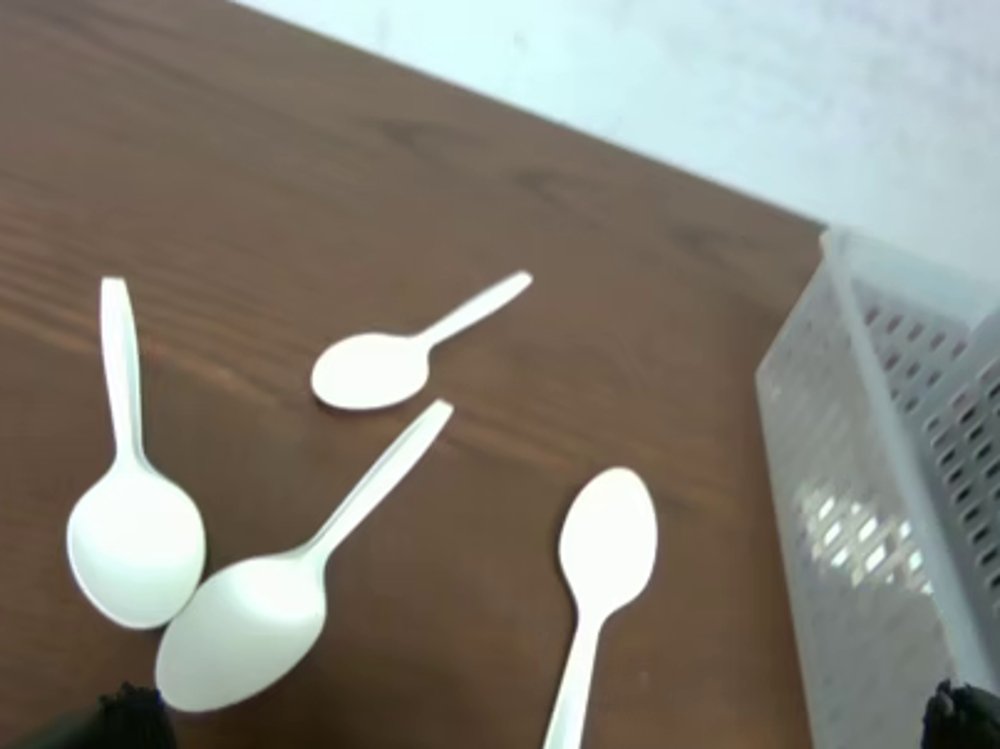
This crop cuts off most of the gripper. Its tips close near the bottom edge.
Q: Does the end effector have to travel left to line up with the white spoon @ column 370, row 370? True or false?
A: True.
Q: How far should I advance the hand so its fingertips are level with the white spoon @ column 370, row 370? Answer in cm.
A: 24
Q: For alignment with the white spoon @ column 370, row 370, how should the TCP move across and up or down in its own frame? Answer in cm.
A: 7 left; 5 down
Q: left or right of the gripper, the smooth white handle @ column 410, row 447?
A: left
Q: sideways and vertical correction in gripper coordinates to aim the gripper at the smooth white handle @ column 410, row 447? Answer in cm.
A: 5 left; 7 down
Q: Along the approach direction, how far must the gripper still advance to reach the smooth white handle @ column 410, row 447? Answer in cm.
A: 21
